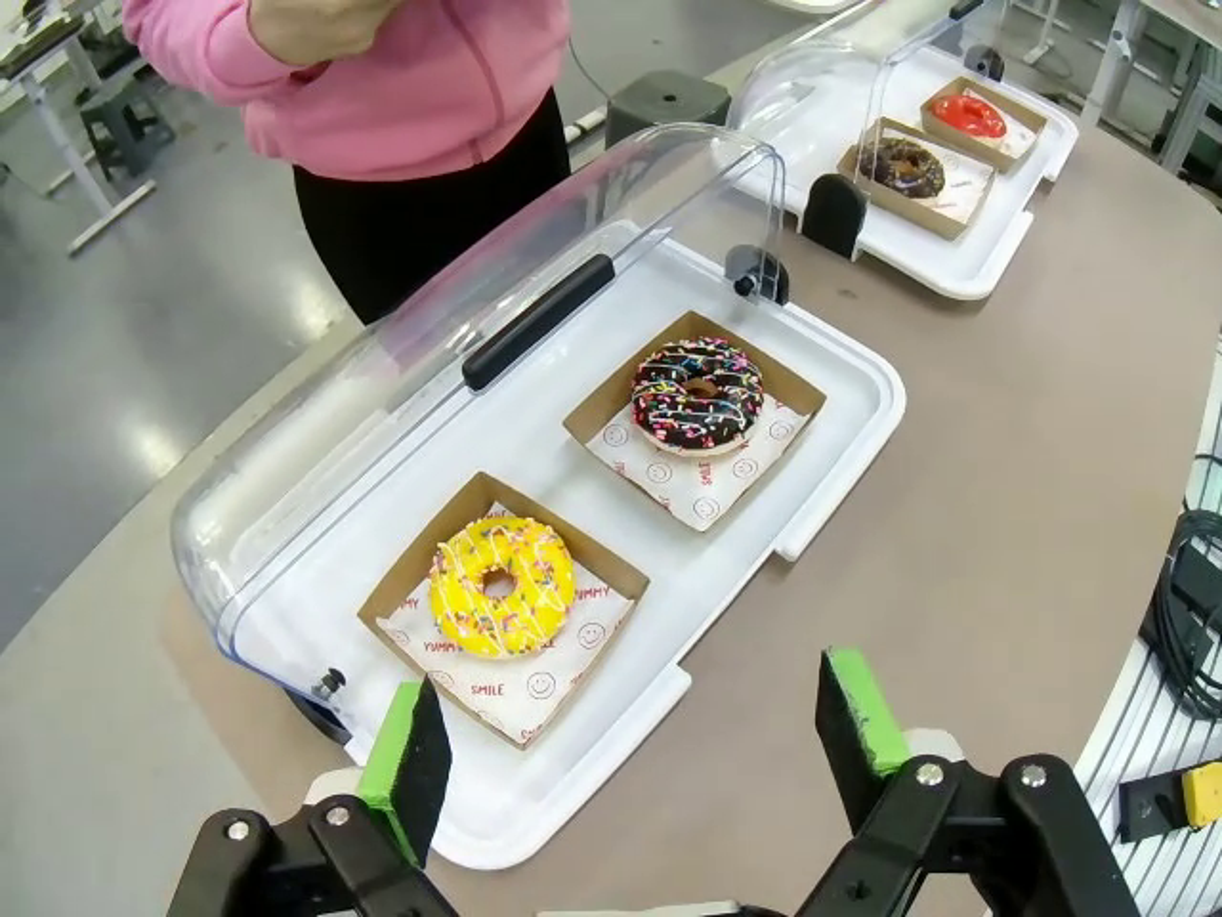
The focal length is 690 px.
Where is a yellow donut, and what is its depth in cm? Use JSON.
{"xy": [510, 625], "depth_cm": 40.6}
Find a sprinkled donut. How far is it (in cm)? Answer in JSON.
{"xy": [697, 390], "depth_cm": 48.0}
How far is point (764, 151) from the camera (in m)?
0.393
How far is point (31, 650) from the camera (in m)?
1.376
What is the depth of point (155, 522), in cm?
154.5
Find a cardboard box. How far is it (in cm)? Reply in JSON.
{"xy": [990, 153], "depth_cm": 62.6}
